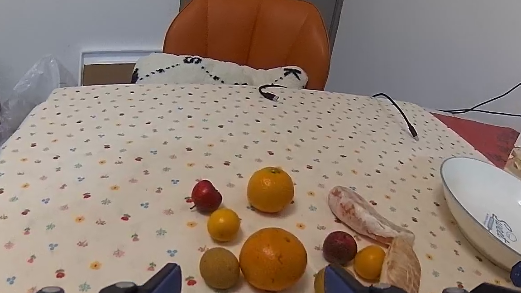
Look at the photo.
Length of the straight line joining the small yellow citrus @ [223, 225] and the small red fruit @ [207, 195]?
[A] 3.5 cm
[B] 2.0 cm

A

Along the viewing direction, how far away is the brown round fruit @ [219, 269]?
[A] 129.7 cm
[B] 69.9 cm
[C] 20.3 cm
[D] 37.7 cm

C

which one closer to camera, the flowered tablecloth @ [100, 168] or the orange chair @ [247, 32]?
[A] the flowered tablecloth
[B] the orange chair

A

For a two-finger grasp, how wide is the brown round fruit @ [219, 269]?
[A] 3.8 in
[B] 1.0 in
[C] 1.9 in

B

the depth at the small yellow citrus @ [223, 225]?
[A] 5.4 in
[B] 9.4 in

B

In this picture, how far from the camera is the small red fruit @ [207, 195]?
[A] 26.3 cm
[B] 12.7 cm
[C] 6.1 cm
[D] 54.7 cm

A

